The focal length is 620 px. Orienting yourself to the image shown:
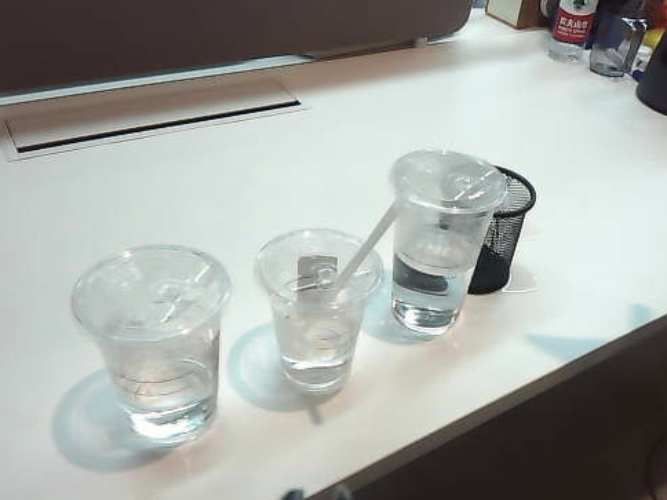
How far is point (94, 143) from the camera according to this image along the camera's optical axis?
2.660 feet

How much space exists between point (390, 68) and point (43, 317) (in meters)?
0.73

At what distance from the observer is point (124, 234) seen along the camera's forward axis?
665mm

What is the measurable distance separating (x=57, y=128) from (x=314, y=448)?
0.59 m

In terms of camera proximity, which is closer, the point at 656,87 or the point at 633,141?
the point at 633,141

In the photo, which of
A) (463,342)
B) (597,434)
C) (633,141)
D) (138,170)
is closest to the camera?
(463,342)

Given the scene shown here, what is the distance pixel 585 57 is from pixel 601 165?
0.42 m

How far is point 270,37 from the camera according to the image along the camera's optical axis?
1.01m

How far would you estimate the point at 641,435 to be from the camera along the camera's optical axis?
1358mm

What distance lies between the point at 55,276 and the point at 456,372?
38.1cm

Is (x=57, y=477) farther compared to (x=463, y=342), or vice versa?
(x=463, y=342)

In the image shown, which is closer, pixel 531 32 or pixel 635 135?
pixel 635 135

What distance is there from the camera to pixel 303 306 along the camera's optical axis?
442 mm

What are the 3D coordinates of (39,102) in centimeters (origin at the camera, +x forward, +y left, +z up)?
(89.3, 39.8, 20.0)

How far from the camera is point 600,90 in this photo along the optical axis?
106.9 cm

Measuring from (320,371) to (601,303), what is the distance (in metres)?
0.31

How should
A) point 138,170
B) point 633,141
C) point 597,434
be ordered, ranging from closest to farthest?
point 138,170 → point 633,141 → point 597,434

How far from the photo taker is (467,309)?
59.7 cm

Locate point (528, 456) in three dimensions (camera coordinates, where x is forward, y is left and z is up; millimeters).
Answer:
(1305, -417, -443)

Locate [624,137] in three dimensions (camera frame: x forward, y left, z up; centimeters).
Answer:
(92.5, -44.1, 17.1)

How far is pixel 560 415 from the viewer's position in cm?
139.9

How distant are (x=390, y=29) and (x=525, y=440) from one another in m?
0.90

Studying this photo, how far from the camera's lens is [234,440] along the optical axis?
0.47 m
